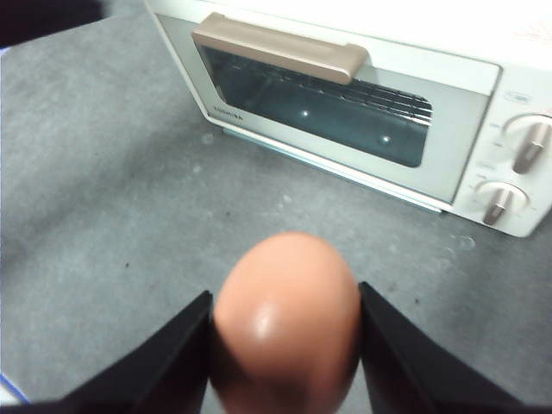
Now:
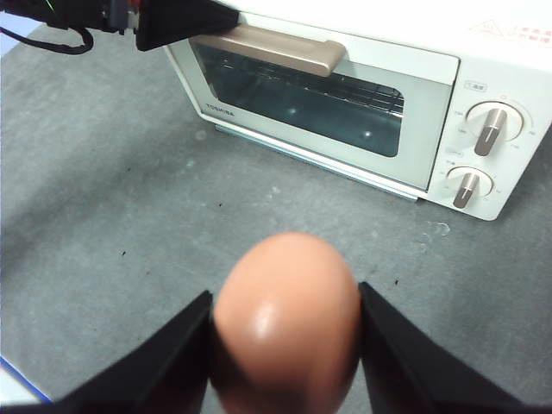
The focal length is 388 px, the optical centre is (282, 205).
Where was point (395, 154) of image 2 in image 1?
[418, 165]
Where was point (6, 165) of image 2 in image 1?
[6, 169]
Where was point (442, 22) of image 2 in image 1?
[480, 25]
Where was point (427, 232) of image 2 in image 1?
[450, 247]
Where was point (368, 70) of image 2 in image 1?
[394, 77]
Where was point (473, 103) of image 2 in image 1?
[512, 116]
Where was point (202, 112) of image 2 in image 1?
[208, 115]
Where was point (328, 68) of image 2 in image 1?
[348, 75]
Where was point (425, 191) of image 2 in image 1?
[450, 203]
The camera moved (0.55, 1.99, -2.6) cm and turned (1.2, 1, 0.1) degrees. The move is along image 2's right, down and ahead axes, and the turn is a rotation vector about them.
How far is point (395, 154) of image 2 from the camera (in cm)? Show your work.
Same point in image 1: (418, 165)
Lens distortion: small
Corrected for the turn = (418, 165) rotated by (-1.2, -1, -0.1) degrees = (410, 173)
Parallax in y = 173 − 154 = 19 px
Pixels from centre = 173 − 205 = -32 px
Depth = (focal length × move down − pixels from centre × move ahead) / parallax = (388 × 1.99 − (-32) × (-2.6)) / 19 = (772.12 − 83.2) / 19 = 688.92 / 19 = 36.3 cm
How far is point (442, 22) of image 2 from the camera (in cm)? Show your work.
Same point in image 1: (480, 25)
Lens distortion: small
Corrected for the turn = (480, 25) rotated by (-1.2, -1, -0.1) degrees = (469, 36)
Parallax in x = 469 − 442 = 27 px
Pixels from centre = 469 − 282 = 187 px
Depth = (focal length × move right − pixels from centre × move ahead) / parallax = (388 × 0.55 − 187 × (-2.6)) / 27 = (213.4 − (-486.2)) / 27 = 699.6 / 27 = 25.9 cm
